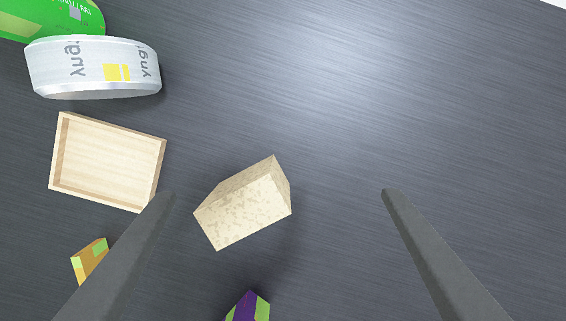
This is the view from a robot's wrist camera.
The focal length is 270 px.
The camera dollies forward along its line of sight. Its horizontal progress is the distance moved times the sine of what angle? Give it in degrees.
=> 10 deg
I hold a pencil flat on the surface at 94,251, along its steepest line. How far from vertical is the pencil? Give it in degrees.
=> 0 deg
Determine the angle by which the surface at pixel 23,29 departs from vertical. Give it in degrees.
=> 0 deg
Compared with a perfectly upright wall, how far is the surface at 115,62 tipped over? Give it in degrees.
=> 45 deg
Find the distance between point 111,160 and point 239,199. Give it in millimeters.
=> 160 millimetres
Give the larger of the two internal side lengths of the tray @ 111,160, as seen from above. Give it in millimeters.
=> 88 millimetres
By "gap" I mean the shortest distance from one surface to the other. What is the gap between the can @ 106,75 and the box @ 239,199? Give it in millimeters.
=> 96 millimetres
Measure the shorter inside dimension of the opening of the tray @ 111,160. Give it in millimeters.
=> 69 millimetres
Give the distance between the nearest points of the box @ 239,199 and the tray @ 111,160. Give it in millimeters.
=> 60 millimetres
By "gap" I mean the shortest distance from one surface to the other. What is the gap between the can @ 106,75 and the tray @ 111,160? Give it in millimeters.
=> 21 millimetres
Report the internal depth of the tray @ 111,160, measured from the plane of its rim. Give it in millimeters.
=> 8 millimetres
